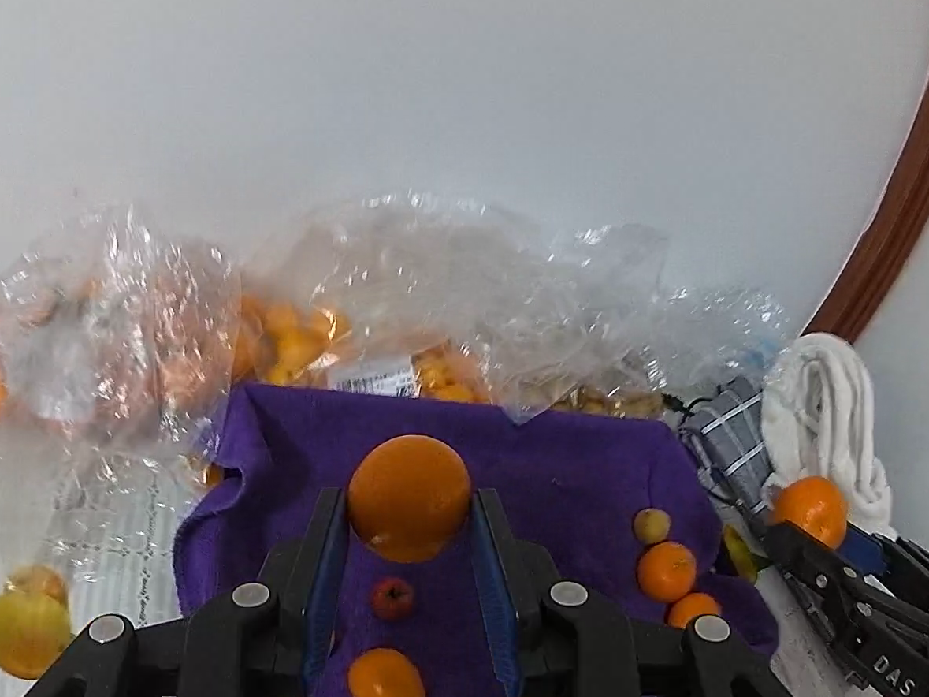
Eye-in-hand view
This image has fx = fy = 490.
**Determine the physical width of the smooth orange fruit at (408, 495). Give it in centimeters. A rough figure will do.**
3 centimeters

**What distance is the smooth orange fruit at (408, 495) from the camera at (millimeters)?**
110 millimeters

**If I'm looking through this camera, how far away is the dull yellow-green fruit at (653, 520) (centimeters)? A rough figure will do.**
29 centimeters

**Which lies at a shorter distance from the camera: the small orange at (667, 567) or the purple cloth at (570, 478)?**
the small orange

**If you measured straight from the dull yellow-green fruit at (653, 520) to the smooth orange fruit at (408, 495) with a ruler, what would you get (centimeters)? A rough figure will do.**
26 centimeters

